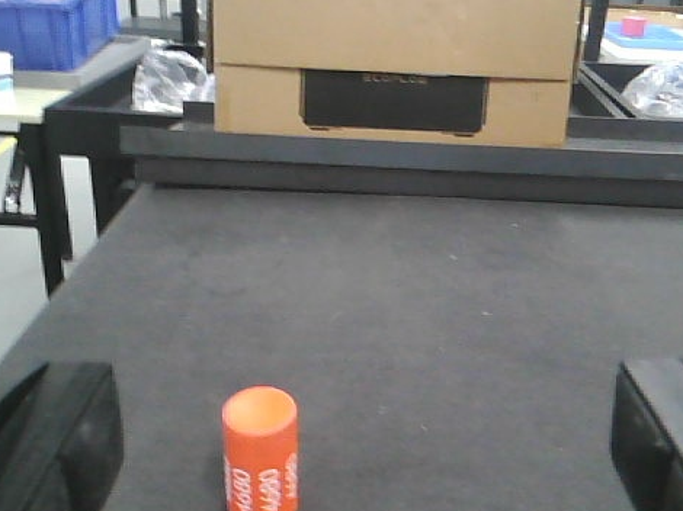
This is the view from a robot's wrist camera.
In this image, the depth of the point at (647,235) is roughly 0.877 metres.
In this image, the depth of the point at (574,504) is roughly 0.504 metres.
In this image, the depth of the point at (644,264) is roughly 0.814 metres.
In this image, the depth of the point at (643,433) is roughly 0.097 metres.
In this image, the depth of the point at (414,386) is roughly 0.608 metres.
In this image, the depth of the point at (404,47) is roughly 0.888 metres.
